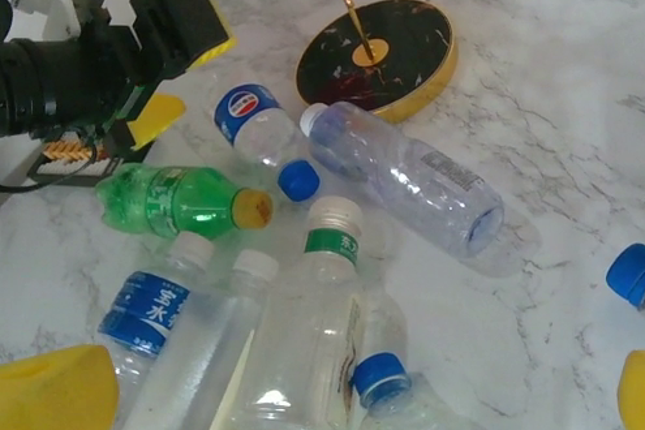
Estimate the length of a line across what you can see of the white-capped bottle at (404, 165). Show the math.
Real size ≈ 5.3 cm
Opposite edges: (380, 203), (421, 141)
Size in pixels = √((421 - 380)² + (203 - 141)²) = 74 px
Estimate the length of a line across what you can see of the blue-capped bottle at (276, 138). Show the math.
Real size ≈ 4.8 cm
Opposite edges: (248, 160), (294, 125)
Size in pixels = √((294 - 248)² + (160 - 125)²) = 58 px
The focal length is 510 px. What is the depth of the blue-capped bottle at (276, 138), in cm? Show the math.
Distance from the camera = focal length · real size / size in pixels = 510 · 4.8 / 58 = 42.2 cm
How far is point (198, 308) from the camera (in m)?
0.334
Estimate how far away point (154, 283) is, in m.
0.351
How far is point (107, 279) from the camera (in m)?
0.450
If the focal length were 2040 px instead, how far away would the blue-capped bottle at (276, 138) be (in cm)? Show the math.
Distance from the camera = focal length · real size / size in pixels = 2040 · 4.8 / 58 = 168.8 cm
